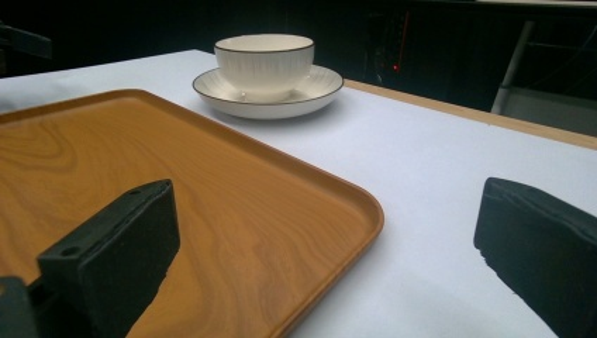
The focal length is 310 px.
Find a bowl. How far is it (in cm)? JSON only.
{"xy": [264, 59], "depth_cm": 31.3}
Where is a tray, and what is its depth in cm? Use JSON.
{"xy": [279, 223], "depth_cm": 19.5}
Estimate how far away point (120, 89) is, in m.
0.418
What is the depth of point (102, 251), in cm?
5.7
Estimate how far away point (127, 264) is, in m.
0.065
